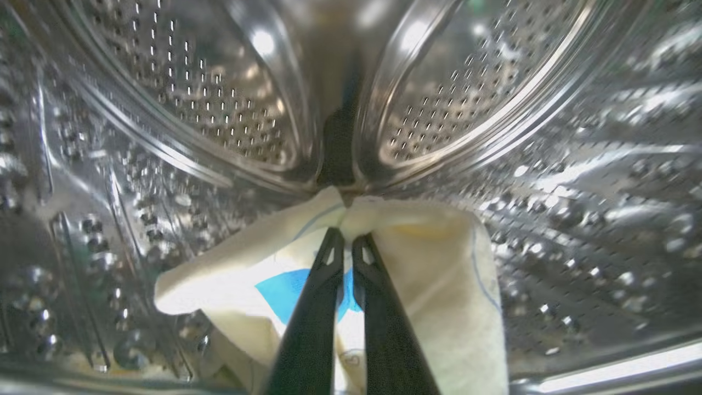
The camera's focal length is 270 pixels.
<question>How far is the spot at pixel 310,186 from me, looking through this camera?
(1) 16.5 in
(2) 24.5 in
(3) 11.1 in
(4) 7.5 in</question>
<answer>3</answer>
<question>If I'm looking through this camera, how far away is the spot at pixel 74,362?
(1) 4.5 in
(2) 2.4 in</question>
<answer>1</answer>
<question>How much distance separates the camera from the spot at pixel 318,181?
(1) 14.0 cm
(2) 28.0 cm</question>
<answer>2</answer>
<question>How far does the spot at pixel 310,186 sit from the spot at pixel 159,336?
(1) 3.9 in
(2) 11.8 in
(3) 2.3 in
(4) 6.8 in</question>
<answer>4</answer>
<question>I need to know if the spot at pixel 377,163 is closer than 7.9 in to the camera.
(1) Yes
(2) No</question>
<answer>2</answer>
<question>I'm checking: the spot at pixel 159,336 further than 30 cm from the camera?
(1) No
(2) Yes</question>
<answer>1</answer>
